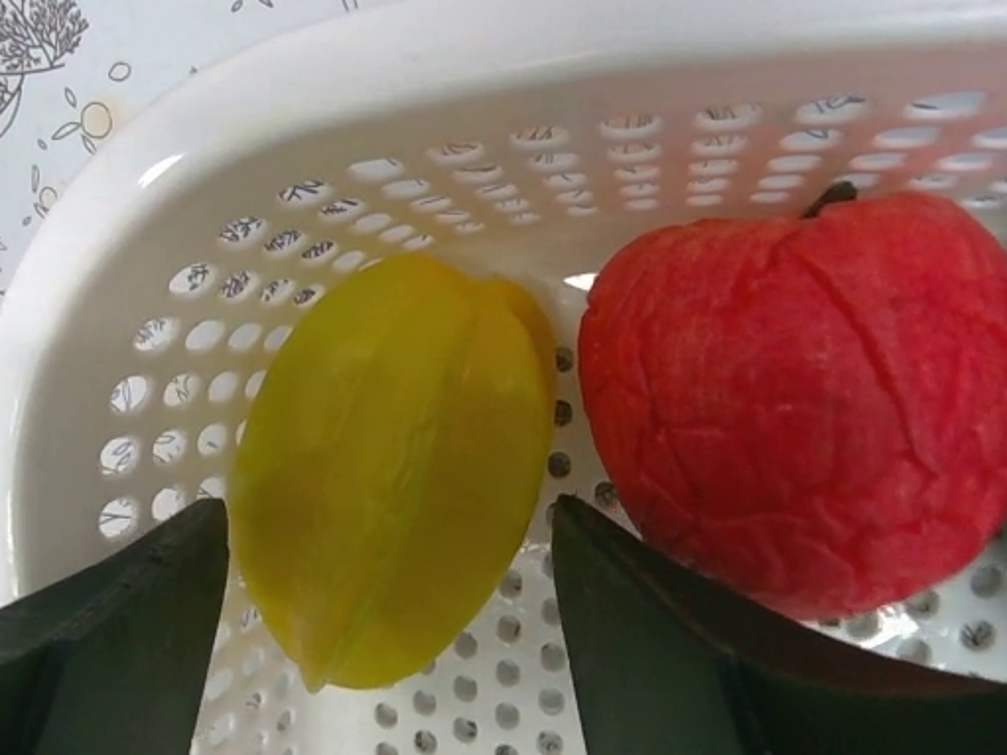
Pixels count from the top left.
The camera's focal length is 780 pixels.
In a swap of the red fruit located at (801, 399) and the yellow star fruit located at (387, 448), is the red fruit located at (801, 399)'s trip across the image toward the right or left?
Answer:
left
Looking at the front of a transparency of this image, is the yellow star fruit located at (387, 448) on the left or right of the red fruit located at (801, 399)?
Answer:
left
